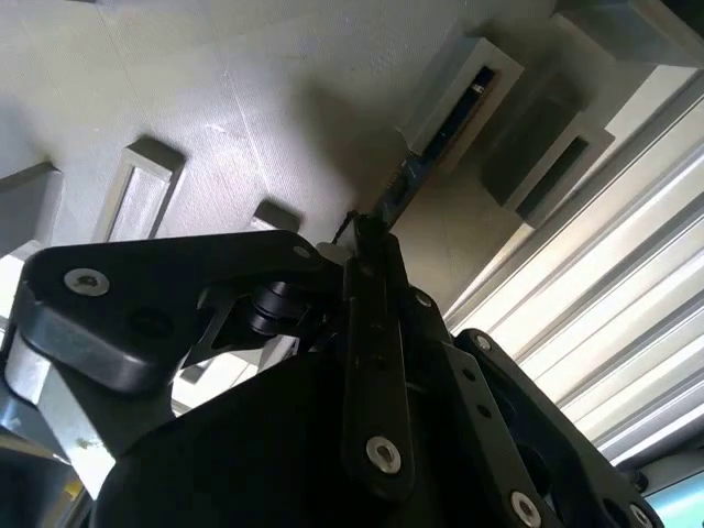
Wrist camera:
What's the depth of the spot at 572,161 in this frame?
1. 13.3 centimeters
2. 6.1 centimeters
1
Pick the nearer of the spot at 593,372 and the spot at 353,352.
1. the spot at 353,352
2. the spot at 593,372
1
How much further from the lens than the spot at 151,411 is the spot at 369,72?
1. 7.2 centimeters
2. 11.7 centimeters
1
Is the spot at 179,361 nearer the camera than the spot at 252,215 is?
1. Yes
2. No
1
